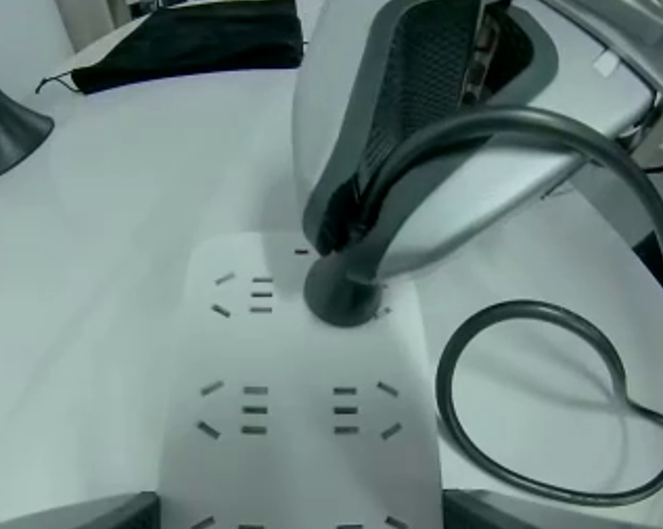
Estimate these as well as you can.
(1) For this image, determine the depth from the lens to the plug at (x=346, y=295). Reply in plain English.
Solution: The range from the camera to the plug at (x=346, y=295) is 10.2 cm.
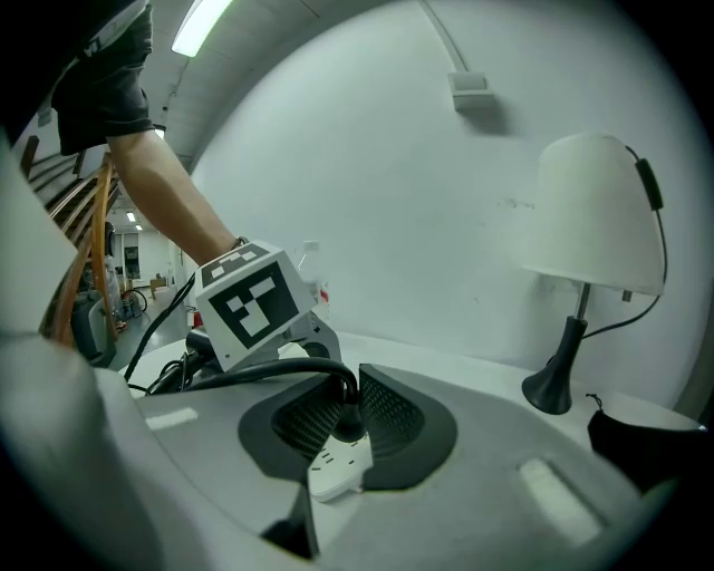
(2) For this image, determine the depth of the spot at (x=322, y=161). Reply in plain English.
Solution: The range from the camera to the spot at (x=322, y=161) is 42.3 cm.
